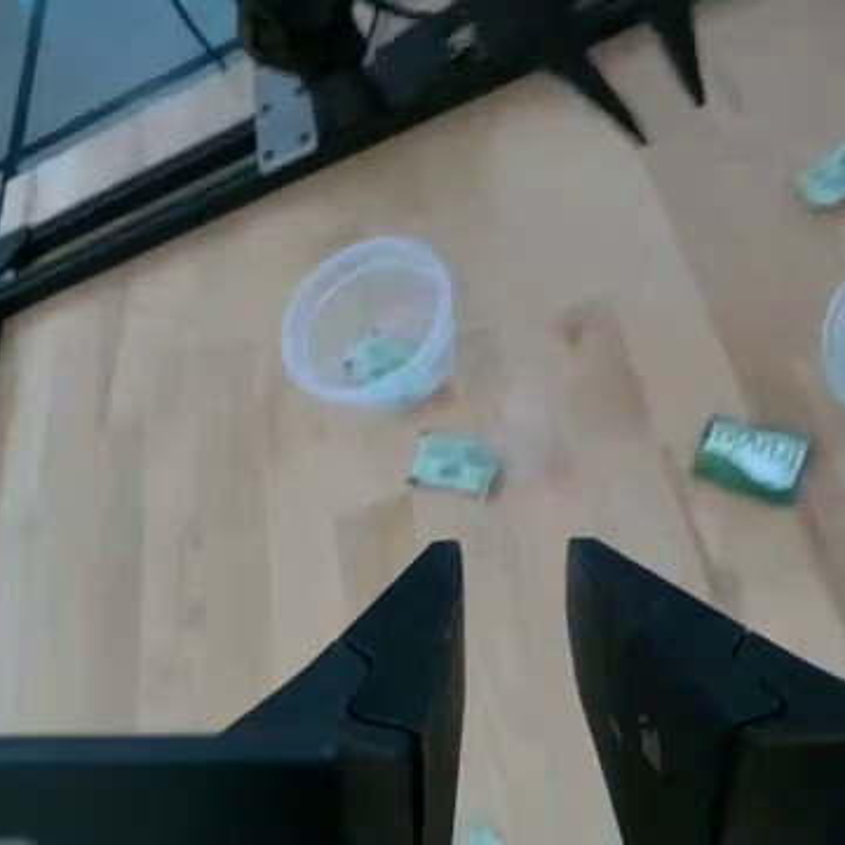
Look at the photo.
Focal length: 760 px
- distance camera to the green packet at (752, 458): 364 mm
- true width of the green packet at (752, 458): 33 mm
